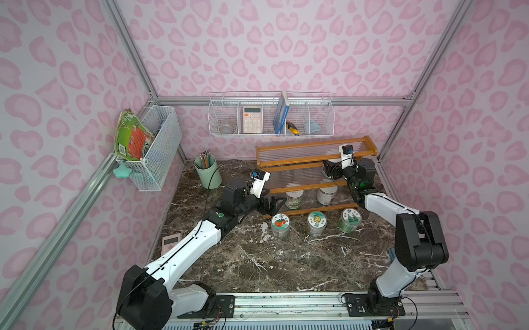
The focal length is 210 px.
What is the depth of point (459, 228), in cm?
77.0
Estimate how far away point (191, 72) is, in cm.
89.0
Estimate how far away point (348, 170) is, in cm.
81.0
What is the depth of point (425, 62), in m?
0.863
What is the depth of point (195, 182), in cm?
113.3
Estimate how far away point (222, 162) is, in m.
1.229
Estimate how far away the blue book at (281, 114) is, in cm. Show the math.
Actual size ≈ 18.1 cm
Endpoints: (276, 133), (286, 94)
Size in the image = sqrt((286 - 276)^2 + (133 - 94)^2) = 40 px
Distance = focal length * actual size / size in the image = 210 * 18.1 / 40 = 95.0 cm
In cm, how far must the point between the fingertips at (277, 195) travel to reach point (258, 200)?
10.9
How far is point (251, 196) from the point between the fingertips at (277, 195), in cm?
12.1
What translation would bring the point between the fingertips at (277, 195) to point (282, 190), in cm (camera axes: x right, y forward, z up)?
2.4, 11.8, 1.0
